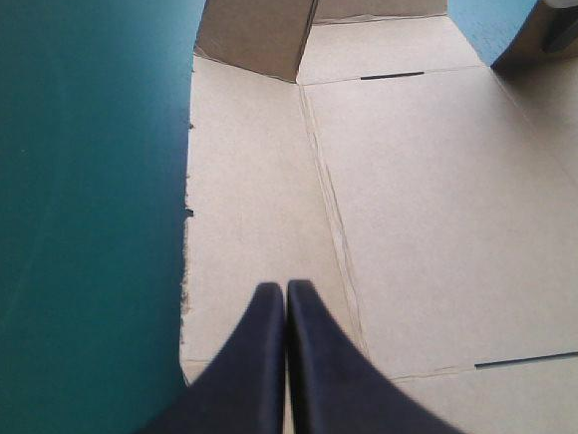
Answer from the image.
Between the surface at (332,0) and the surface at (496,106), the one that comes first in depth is the surface at (496,106).
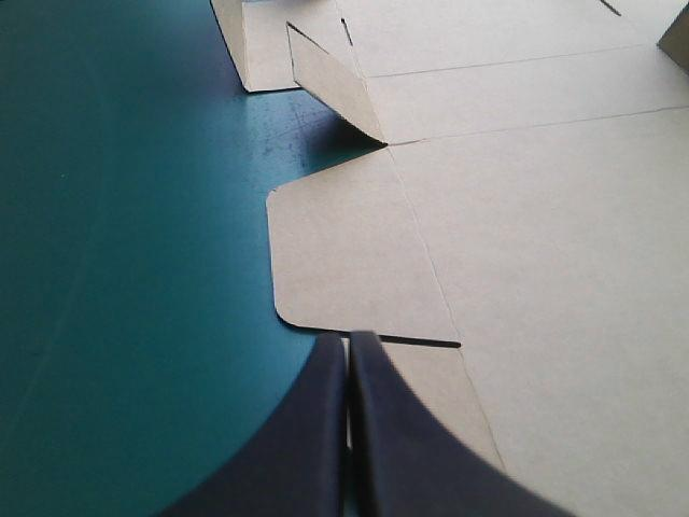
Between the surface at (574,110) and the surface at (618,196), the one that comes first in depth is the surface at (618,196).
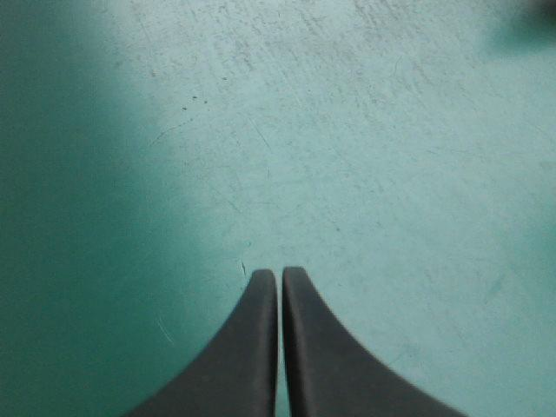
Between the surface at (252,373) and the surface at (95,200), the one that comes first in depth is the surface at (252,373).
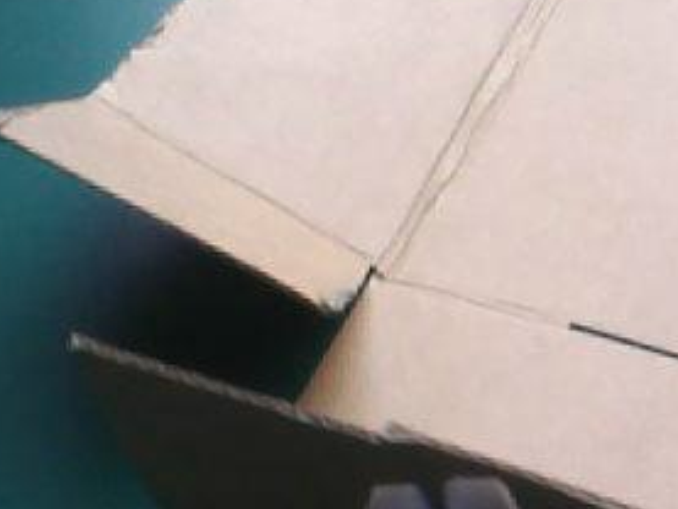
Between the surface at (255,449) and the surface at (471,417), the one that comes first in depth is the surface at (255,449).
